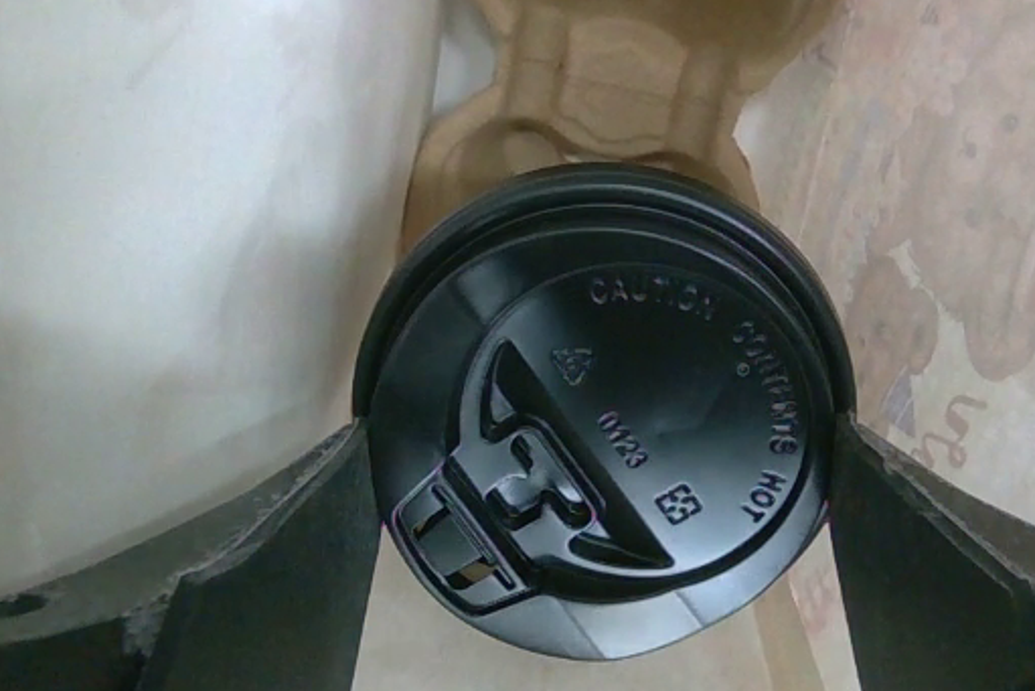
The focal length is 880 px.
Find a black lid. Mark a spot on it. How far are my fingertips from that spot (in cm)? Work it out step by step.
Where the fingertips would meet: pixel (606, 440), depth ≈ 15.0 cm
Black lid: pixel (604, 369), depth ≈ 13.9 cm
Forward = object depth − fingertip depth = 13.9 − 15.0 = -1.1 cm
Right of the fingertips ≈ 0.0 cm
Down from the fingertips ≈ -1.2 cm
Total distance = √(forward² + right² + down²) = √((-1.1)² + 0.0² + (-1.2)²) = 1.6 cm
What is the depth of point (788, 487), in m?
0.143
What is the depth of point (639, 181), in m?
0.135
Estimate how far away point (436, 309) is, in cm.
13.4
